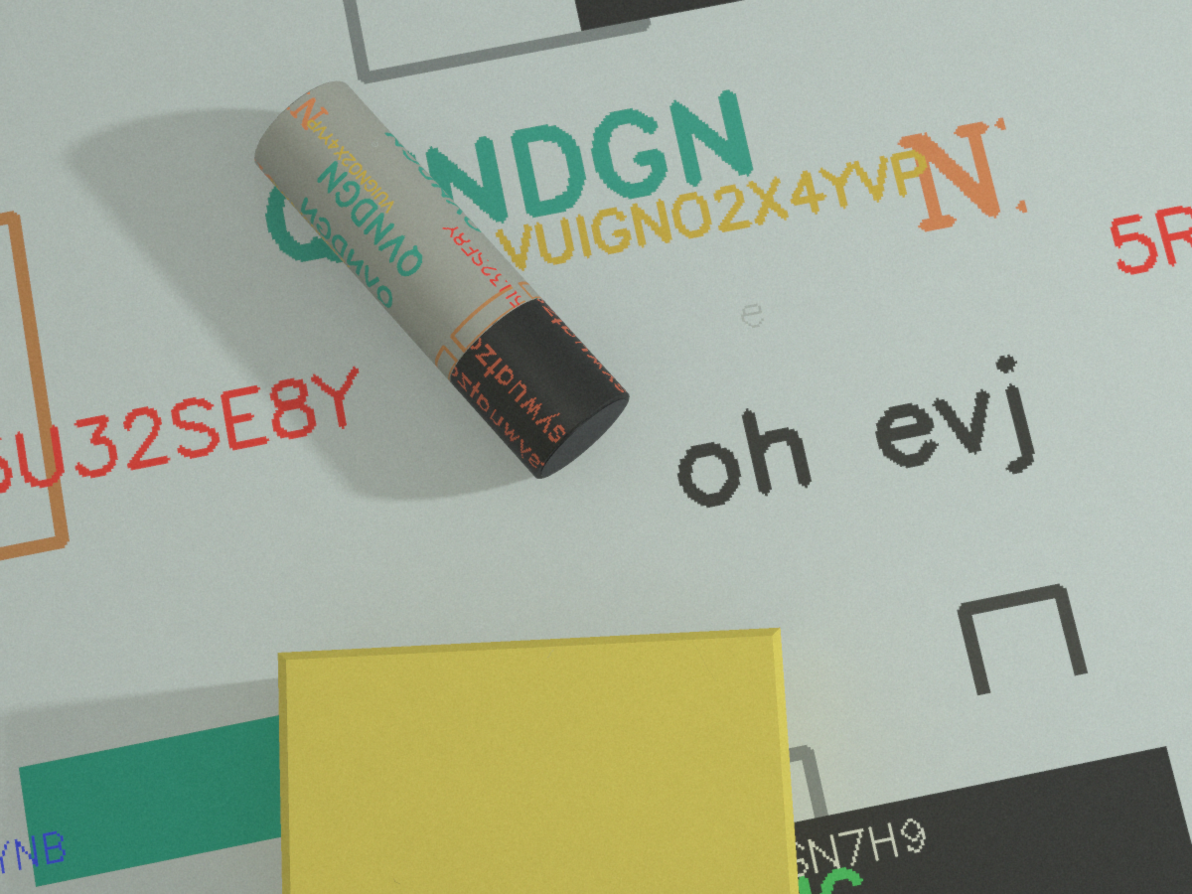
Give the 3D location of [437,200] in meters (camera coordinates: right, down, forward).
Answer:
(-0.023, -0.036, 0.352)

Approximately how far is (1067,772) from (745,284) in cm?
8.7

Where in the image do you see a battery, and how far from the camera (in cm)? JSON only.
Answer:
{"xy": [440, 278], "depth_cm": 34.6}

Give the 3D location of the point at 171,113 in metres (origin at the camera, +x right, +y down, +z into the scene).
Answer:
(-0.066, -0.052, 0.372)

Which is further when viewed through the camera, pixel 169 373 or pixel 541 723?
pixel 169 373

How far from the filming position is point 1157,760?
1.139 feet

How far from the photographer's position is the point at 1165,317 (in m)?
0.363

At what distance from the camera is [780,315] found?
364 mm

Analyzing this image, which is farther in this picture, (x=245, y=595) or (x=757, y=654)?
(x=245, y=595)

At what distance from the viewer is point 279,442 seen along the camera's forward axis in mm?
359

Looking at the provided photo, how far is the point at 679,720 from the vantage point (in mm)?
326

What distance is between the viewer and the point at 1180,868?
13.52 inches

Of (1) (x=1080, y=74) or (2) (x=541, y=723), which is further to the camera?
(1) (x=1080, y=74)

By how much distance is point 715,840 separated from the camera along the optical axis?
322mm

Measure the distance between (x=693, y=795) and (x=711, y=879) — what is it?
11 millimetres

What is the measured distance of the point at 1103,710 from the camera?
1.145ft

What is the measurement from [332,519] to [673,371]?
56 mm
